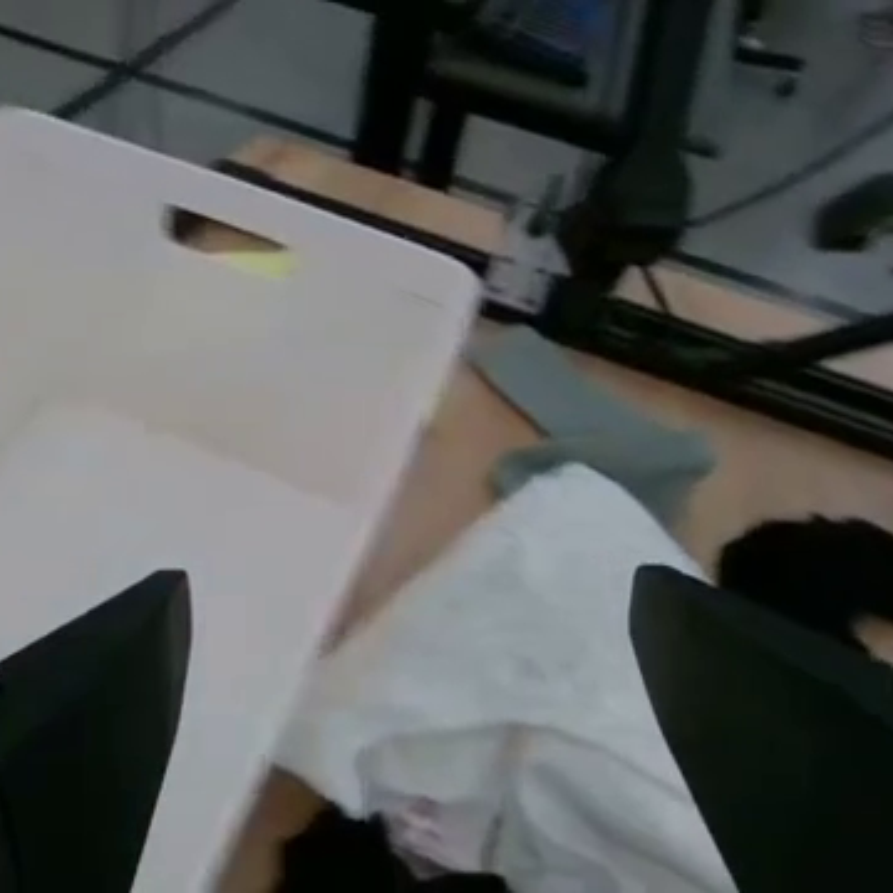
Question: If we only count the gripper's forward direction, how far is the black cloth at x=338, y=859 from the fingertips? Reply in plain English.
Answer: 0.208 m from the fingertips.

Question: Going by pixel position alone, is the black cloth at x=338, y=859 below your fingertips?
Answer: Yes.

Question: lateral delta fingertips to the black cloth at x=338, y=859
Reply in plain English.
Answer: Close to 0.007 m left.

